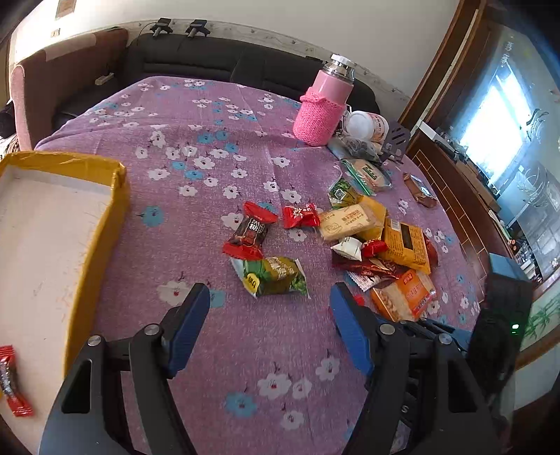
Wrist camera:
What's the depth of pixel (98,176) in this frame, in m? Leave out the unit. 0.167
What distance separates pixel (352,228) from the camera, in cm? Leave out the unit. 23.9
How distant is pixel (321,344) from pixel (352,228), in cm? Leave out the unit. 13.5
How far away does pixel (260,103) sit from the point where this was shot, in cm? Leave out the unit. 45.4
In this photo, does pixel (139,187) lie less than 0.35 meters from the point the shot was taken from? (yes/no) yes
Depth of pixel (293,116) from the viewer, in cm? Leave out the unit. 45.7
